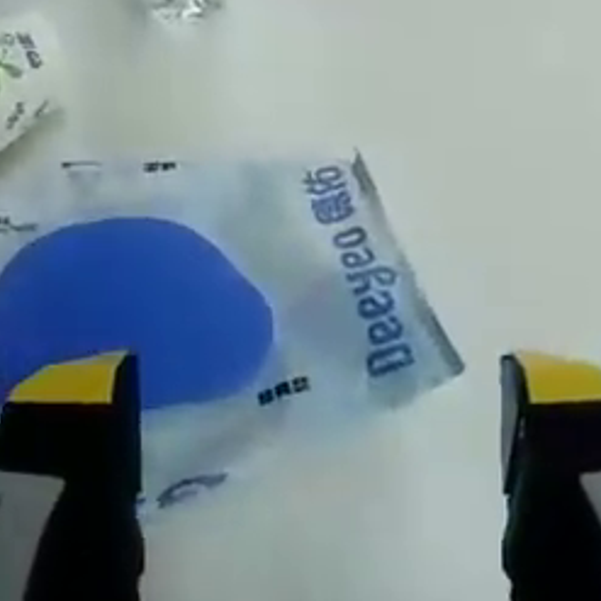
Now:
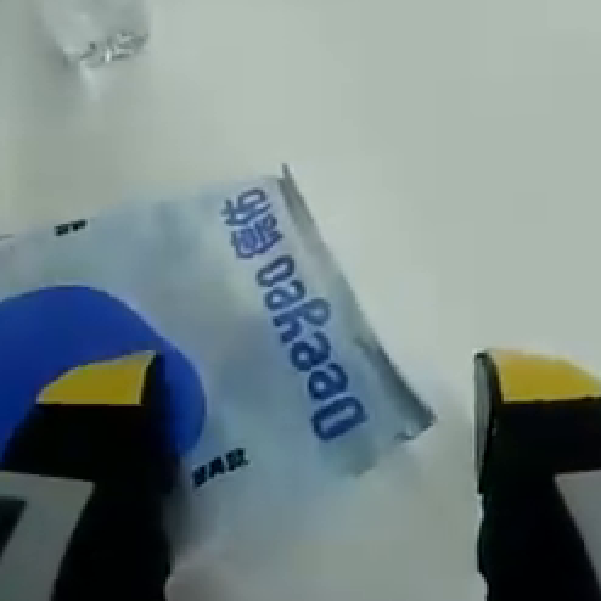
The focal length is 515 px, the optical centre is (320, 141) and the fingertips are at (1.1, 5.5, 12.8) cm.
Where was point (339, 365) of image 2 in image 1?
[397, 319]
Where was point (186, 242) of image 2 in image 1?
[269, 199]
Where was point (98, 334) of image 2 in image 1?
[181, 267]
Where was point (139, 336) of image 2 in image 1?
[223, 274]
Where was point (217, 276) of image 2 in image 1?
[297, 233]
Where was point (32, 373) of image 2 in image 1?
[108, 297]
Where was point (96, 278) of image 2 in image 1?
[182, 216]
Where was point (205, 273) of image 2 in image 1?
[286, 229]
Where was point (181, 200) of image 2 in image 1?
[264, 163]
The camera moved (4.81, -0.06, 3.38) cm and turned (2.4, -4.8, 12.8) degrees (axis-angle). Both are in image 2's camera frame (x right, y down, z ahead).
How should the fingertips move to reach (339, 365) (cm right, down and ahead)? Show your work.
Same point in image 1: (397, 319)
Lens distortion: significant, but it mostly cancels in the depth
With the camera's turn undone = (397, 319) rotated by (-2.4, 4.8, -12.8) degrees = (485, 320)
Parallax in x = 485 - 339 = 146 px
Pixels from centre = 485 - 320 = 165 px
Depth = (focal length * move right - pixels from centre * move ahead) / parallax = (515 * 4.81 - 165 * 3.38) / 146 = (2477.15 - 557.7) / 146 = 1919.45 / 146 = 13.1 cm
Right of the camera: about 0.5 cm
Down from the camera: about 6.2 cm
From the fingertips = (right, down, depth) - fingertips = (0.5, 6.2, 13.1) - (1.1, 5.5, 12.8) = (-0.6, 0.7, 0.3) cm
Between the fingers? yes
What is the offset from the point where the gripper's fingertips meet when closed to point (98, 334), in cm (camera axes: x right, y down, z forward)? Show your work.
Same point in image 1: (181, 267)
Lens distortion: too large to triangulate
Depth: about 14.4 cm
Right of the camera: about -7.0 cm
Down from the camera: about 6.1 cm
From the fingertips = (right, down, depth) - fingertips = (-7.0, 6.1, 14.4) - (1.1, 5.5, 12.8) = (-8.1, 0.6, 1.6) cm
Between the fingers? no
